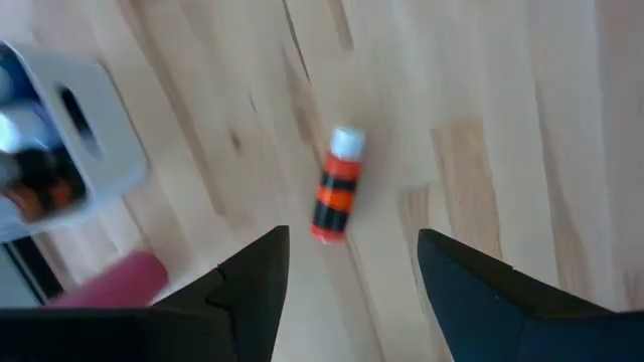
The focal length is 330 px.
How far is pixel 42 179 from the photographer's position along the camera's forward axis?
28.2cm

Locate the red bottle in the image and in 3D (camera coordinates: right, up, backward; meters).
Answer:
(335,188), at (0.009, -0.004, -0.276)

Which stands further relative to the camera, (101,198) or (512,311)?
(101,198)

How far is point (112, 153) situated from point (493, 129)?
0.32 metres

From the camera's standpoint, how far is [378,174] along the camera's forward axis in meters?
0.30

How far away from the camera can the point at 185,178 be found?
324 mm

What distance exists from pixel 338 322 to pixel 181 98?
280mm

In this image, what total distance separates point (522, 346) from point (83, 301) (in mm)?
331

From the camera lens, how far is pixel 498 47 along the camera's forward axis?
0.26 m

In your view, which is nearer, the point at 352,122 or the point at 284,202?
the point at 352,122

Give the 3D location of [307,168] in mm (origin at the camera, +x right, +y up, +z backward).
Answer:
(-16, 15, -306)

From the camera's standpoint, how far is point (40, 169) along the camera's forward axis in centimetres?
28.2

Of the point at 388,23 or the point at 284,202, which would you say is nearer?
the point at 388,23

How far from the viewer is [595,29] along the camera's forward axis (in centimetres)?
24.4

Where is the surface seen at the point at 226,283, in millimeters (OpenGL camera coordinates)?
(-20, -21, -68)

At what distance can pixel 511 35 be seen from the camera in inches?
9.90

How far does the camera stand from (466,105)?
0.891 feet

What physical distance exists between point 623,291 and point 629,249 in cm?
4.4
